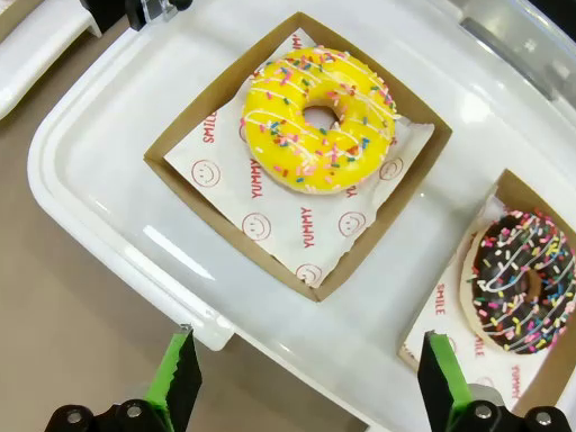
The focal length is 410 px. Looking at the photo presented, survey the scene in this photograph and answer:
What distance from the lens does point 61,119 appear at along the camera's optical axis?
0.751ft

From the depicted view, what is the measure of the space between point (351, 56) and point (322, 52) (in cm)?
2.0

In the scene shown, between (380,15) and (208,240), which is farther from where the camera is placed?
(380,15)

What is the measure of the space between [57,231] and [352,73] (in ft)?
0.70

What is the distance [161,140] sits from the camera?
0.23m

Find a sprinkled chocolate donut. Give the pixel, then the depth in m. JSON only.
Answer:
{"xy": [520, 280], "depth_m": 0.220}

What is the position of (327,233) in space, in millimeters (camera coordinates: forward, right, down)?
(252, 25, 11)

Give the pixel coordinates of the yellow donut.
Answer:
(318,120)

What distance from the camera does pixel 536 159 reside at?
0.926ft

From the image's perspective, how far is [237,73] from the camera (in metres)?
0.24

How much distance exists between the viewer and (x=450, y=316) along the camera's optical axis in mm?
246

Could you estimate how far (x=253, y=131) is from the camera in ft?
0.76

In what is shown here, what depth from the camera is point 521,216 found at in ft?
0.76

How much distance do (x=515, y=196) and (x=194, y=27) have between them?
256 mm

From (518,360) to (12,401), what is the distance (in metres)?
0.36

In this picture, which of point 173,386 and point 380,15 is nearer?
point 173,386

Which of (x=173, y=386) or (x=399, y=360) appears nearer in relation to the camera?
(x=173, y=386)

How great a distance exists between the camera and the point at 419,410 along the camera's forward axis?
0.767ft

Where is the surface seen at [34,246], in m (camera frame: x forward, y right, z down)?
(0.237, -0.170, 0.019)
